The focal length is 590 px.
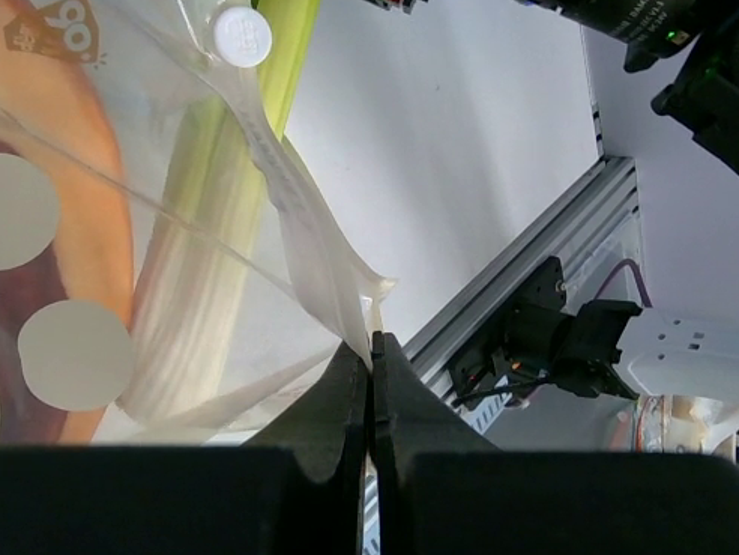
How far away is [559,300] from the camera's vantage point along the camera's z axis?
0.676 m

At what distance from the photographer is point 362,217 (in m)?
0.463

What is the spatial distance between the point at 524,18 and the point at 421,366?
348mm

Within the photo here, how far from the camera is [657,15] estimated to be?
0.214 meters

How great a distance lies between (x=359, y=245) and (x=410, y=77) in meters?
0.142

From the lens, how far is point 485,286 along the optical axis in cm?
59.7

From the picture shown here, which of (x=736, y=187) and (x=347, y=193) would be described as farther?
(x=736, y=187)

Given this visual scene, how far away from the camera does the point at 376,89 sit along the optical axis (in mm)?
447

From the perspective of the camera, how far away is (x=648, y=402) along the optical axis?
2.902ft

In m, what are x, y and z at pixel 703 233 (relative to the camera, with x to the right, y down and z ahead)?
(0.441, -0.058, 0.756)

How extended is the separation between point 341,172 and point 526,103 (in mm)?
248

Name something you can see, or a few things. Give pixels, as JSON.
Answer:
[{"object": "zipper strip", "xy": [281, 184]}]

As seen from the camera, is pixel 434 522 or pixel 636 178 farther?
pixel 636 178

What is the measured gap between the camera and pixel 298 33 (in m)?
0.206

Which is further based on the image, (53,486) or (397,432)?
(397,432)

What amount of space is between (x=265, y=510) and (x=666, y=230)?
86.8 cm

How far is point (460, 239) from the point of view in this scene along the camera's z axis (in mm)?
552

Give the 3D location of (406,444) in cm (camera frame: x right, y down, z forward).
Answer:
(0.5, 2.2, 7.7)
